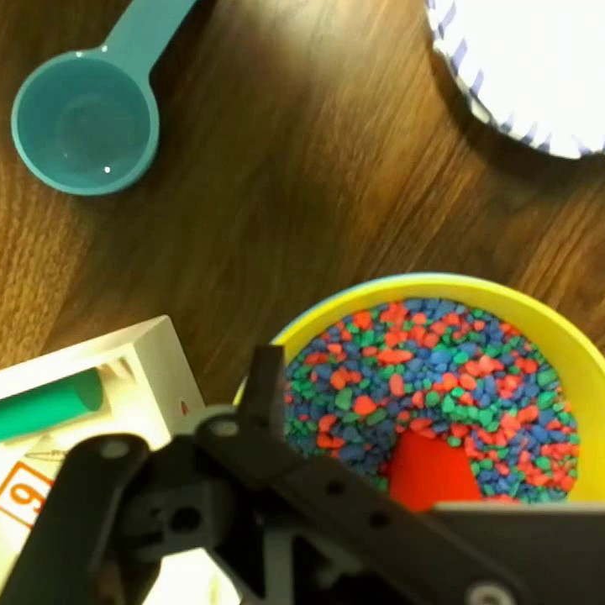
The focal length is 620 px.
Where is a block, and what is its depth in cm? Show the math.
Position in the image: (433, 473)
Edges: (388, 472), (470, 472)
Apparent span = 470 - 388 = 82 px
True span ≈ 3.6 cm
Distance = focal length · true span / apparent span = 620 · 3.6 / 82 = 27.2 cm
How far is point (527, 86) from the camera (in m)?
0.265
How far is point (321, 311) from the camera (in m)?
0.246
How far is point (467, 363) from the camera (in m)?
0.274
